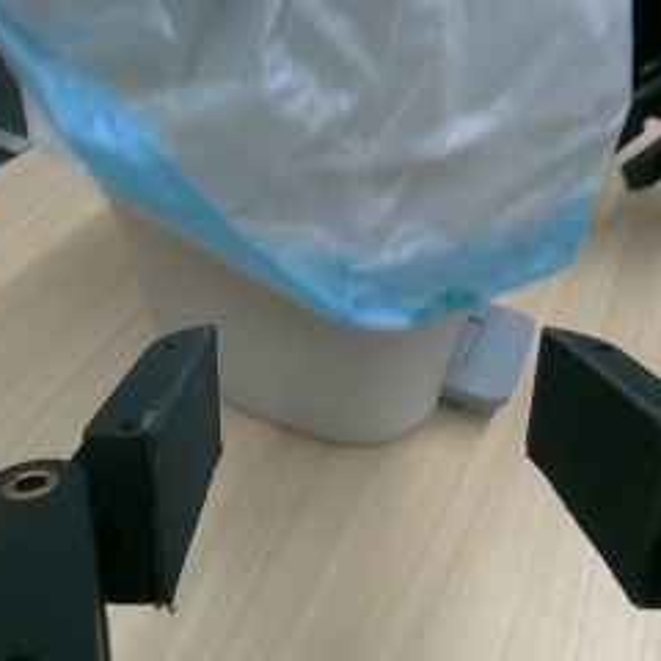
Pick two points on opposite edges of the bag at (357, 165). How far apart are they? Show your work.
Real span ≈ 16.8 cm
Edges: (78, 165), (607, 165)
Span in the image = 607 − 78 = 529 px
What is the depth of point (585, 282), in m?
0.397
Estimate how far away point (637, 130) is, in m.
0.391
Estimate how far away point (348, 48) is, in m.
0.144
